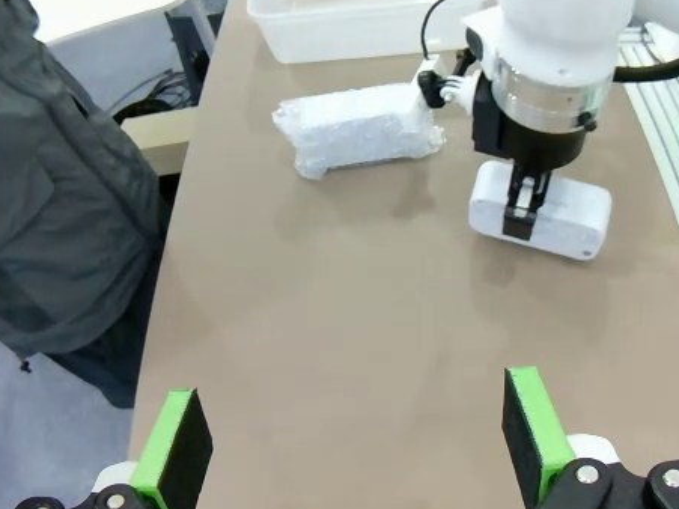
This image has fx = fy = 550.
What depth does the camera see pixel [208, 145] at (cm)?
70.4 centimeters.

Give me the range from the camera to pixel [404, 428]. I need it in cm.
48.4 centimeters.

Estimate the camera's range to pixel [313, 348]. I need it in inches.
21.2 inches.

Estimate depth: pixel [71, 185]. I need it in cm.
57.5 centimeters.

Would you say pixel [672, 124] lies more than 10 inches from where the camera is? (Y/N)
Y.

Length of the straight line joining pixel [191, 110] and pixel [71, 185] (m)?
1.246 meters.

